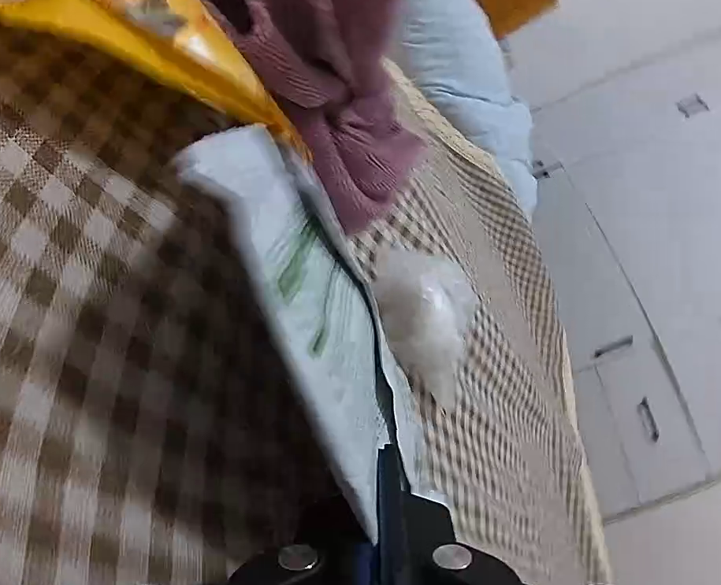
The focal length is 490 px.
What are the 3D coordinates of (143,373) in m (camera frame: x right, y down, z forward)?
(-0.045, 0.016, 0.092)

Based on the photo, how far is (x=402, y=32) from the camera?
64.2 cm

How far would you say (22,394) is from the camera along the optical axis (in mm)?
65

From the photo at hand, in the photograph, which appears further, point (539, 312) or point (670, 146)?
point (670, 146)

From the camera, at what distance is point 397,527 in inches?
3.33

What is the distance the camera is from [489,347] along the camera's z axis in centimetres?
37.7

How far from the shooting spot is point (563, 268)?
1.479 m

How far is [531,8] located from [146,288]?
1.994 m

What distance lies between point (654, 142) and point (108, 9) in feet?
6.271

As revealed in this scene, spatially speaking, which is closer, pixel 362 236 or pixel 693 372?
pixel 362 236

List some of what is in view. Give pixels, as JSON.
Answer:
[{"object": "pale wrapper", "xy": [321, 355]}]

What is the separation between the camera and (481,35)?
720mm

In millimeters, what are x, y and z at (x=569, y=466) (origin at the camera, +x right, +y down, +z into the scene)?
(233, 189, 478)

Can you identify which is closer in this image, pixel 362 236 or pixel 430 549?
pixel 430 549

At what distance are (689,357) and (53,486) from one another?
137.2 cm

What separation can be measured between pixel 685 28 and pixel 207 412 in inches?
98.55

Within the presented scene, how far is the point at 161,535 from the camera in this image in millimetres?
76

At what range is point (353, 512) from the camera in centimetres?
8.9
